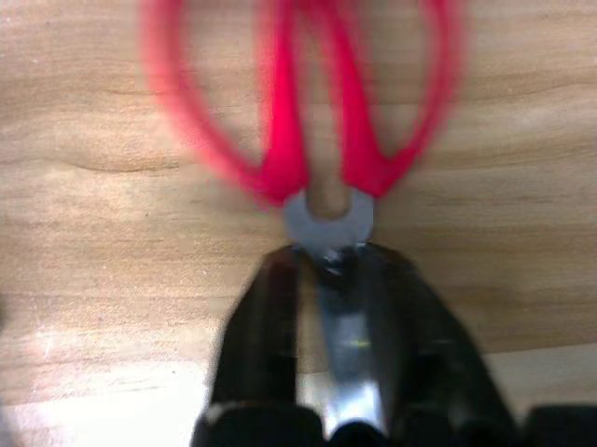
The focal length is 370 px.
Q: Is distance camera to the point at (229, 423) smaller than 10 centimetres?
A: yes
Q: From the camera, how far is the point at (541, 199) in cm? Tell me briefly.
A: Relative to the camera, the point at (541, 199) sits at a depth of 11.4 centimetres.
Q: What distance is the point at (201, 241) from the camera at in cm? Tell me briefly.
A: Seen from the camera, the point at (201, 241) lies at a depth of 11.1 centimetres.
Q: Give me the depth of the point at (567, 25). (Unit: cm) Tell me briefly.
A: From the lens, the point at (567, 25) is about 11.5 centimetres away.
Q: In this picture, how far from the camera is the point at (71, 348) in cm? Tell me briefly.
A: The camera is separated from the point at (71, 348) by 11.0 centimetres.
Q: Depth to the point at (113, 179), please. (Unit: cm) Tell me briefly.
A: In camera coordinates, the point at (113, 179) has a depth of 11.0 centimetres.
